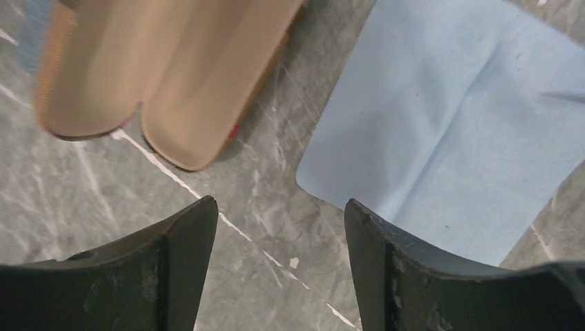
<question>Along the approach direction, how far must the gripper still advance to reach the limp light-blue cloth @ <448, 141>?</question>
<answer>38 mm</answer>
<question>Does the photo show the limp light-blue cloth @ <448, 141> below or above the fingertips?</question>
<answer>above</answer>
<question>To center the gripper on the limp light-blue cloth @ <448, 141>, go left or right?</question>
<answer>right</answer>
